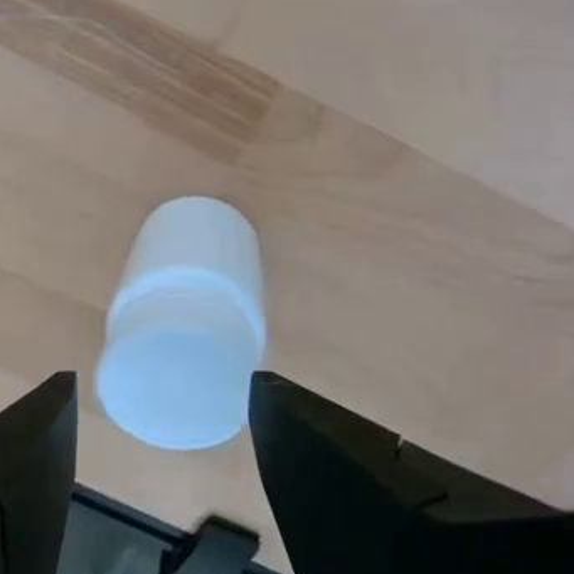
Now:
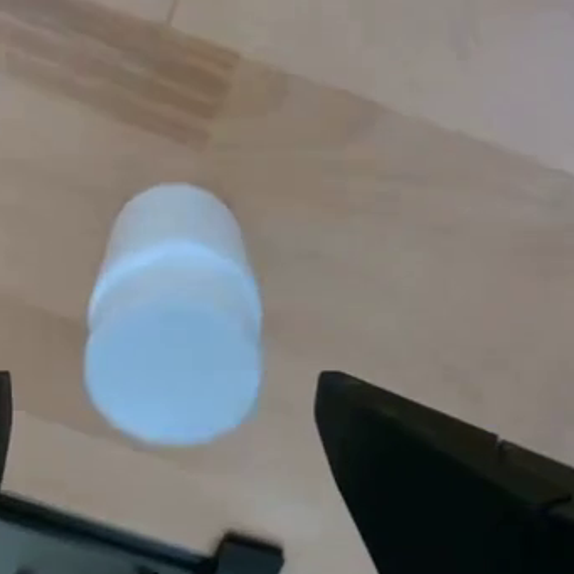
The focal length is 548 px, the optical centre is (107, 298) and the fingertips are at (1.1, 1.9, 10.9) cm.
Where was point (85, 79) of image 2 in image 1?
[128, 87]
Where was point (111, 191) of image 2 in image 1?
[141, 195]
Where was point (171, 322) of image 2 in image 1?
[180, 346]
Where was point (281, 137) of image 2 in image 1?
[310, 163]
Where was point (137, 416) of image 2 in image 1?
[141, 423]
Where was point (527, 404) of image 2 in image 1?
[510, 436]
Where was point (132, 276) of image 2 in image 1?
[150, 295]
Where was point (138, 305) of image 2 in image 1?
[153, 326]
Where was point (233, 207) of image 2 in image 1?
[254, 222]
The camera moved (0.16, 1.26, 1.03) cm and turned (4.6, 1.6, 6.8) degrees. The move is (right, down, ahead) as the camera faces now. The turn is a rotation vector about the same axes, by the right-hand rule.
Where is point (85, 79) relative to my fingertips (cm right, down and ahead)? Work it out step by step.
Same point in image 1: (128, 87)
Lens distortion: small
With the camera's turn undone = (128, 87) rotated by (-4.6, -1.6, -6.8) degrees = (90, 136)
Disparity in y = 136 - 79 = 57 px
Pixels from centre = 136 - 298 = -162 px
Depth = (focal length * move down - pixels from centre * move ahead) / disparity = (548 * 1.26 - (-162) * 1.03) / 57 = (690.48 - (-166.86)) / 57 = 857.34 / 57 = 15.0 cm
Right of the camera = (x - centre x) * depth / focal length = (85 - 107) * 15.0 / 548 = -0.6 cm
Down from the camera = (y - centre y) * depth / focal length = (79 - 298) * 15.0 / 548 = -6.0 cm
From the fingertips = (right, down, depth) - fingertips = (-0.6, -6.0, 15.0) - (1.1, 1.9, 10.9) = (-1.7, -7.9, 4.1) cm
Would closing now pinch that exact spot? no
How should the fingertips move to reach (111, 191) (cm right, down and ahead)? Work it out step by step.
Same point in image 1: (141, 195)
Lens distortion: small
With the camera's turn undone = (141, 195) rotated by (-4.6, -1.6, -6.8) degrees = (116, 238)
Disparity in y = 238 - 191 = 47 px
Pixels from centre = 238 - 298 = -60 px
Depth = (focal length * move down - pixels from centre * move ahead) / disparity = (548 * 1.26 - (-60) * 1.03) / 47 = (690.48 - (-61.8)) / 47 = 752.28 / 47 = 16.0 cm
Right of the camera = (x - centre x) * depth / focal length = (111 - 107) * 16.0 / 548 = 0.1 cm
Down from the camera = (y - centre y) * depth / focal length = (191 - 298) * 16.0 / 548 = -3.1 cm
From the fingertips = (right, down, depth) - fingertips = (0.1, -3.1, 16.0) - (1.1, 1.9, 10.9) = (-1.0, -5.0, 5.1) cm
Would closing now pinch that exact spot? no
